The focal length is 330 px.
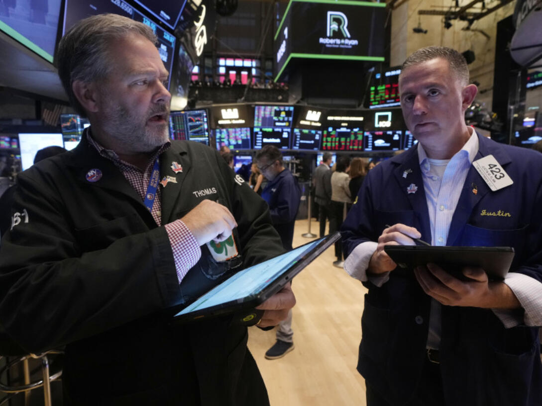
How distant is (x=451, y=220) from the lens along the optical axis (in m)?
1.12

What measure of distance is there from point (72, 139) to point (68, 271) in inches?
118

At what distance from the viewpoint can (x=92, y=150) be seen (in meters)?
0.94

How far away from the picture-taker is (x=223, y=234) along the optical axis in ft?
2.85

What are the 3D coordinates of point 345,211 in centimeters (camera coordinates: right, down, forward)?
(130, 16, 567)

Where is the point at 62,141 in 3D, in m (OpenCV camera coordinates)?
(-2.03, -0.60, 3.25)

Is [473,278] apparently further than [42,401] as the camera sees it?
No

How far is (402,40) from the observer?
1243cm

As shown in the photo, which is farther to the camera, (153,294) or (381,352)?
(381,352)

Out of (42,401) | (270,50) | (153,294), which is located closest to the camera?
(153,294)

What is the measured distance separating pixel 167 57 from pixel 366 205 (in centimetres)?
324

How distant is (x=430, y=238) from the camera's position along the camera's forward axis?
1.16 metres

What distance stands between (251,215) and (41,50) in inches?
76.1

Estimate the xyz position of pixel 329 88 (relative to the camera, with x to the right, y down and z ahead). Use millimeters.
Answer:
(1690, -3301, 9335)

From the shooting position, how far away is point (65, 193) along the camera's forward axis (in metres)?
0.85

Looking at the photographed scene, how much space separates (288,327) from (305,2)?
26.3 feet

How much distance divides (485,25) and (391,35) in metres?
3.54

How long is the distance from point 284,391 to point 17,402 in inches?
69.8

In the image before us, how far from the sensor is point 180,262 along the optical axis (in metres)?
0.76

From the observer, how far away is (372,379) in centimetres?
121

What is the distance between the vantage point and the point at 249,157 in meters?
8.59

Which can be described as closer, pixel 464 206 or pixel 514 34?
pixel 464 206

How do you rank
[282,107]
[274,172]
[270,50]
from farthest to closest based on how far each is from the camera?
[270,50] > [282,107] > [274,172]
